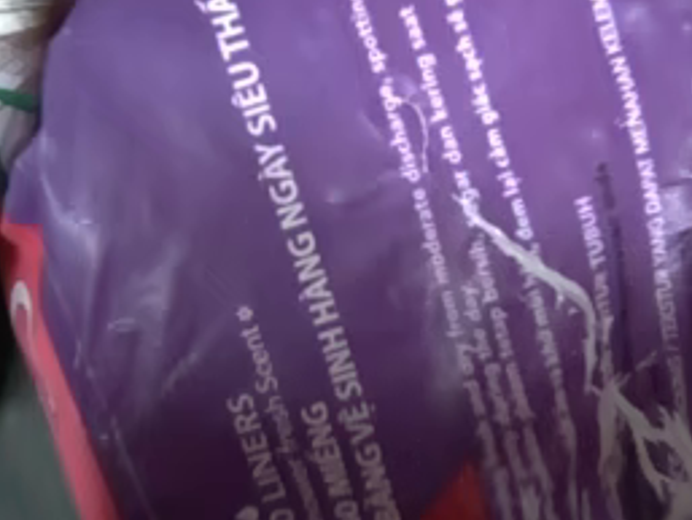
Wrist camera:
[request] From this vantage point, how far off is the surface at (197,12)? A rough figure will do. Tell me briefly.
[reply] Somewhere near 0.07 m.
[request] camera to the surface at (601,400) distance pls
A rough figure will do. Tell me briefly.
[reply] Roughly 0.07 m from the viewpoint.
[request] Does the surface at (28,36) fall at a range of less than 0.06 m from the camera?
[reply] No
